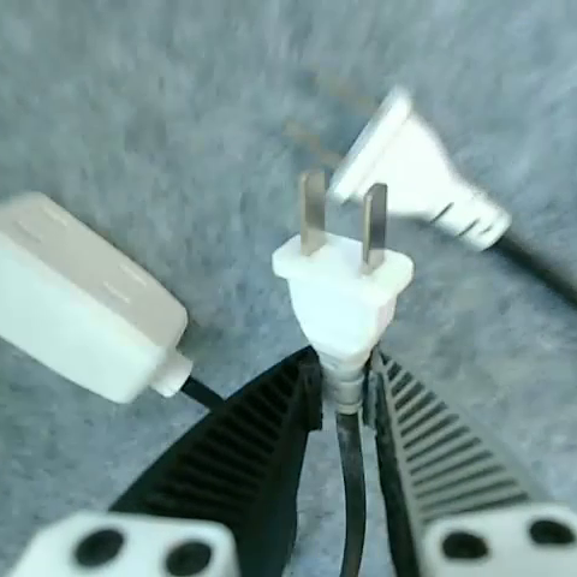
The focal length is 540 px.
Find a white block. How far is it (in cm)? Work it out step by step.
Pixel: (70, 301)
Edge pixels: (38, 361), (112, 246)
Apparent size = sqrt((112 - 38)^2 + (361 - 246)^2) = 137 px
Real size: about 3.3 cm
Depth = focal length * real size / apparent size = 540 * 3.3 / 137 = 13.0 cm
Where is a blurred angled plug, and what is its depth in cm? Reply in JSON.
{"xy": [411, 174], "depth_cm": 12.5}
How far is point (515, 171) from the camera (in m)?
0.13
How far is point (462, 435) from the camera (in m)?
0.10
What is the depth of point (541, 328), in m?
0.15
